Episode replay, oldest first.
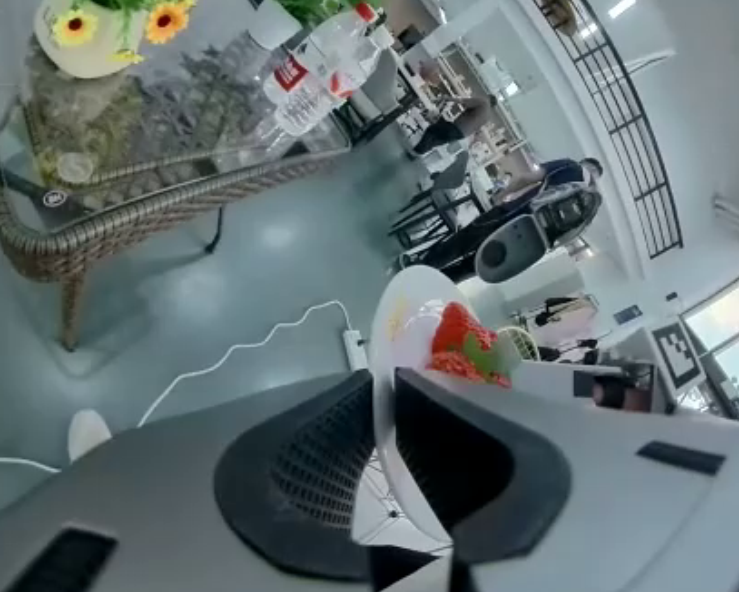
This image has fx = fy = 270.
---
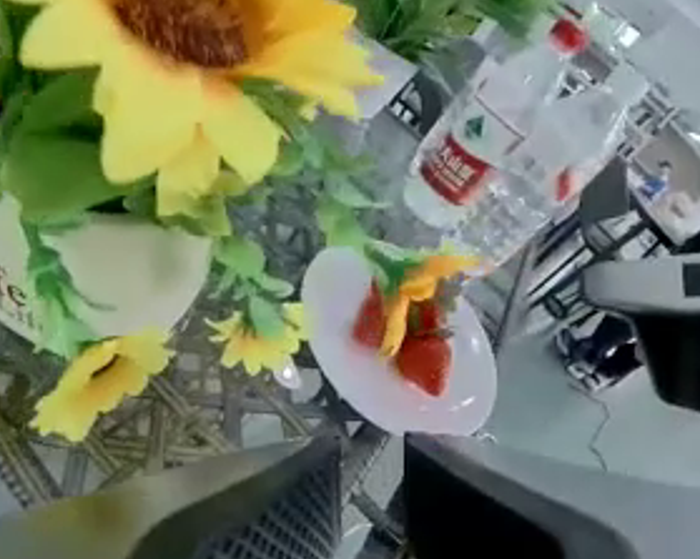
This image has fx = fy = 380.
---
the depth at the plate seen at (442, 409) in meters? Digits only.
0.2
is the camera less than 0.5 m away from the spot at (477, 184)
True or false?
true
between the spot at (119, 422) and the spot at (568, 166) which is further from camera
spot at (568, 166)
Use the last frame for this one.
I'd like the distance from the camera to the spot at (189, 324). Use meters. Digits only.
0.2
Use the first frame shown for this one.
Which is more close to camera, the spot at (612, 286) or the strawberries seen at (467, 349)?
strawberries seen at (467, 349)
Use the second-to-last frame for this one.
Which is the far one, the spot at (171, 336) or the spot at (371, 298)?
spot at (371, 298)
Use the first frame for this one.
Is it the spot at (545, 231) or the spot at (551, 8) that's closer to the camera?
spot at (545, 231)
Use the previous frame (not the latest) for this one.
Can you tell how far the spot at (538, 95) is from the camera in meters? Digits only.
3.3
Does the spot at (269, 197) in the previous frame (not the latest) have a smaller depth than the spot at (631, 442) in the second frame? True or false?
true
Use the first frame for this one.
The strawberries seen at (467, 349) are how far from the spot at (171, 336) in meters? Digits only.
0.9
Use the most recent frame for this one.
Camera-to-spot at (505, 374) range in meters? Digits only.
1.4
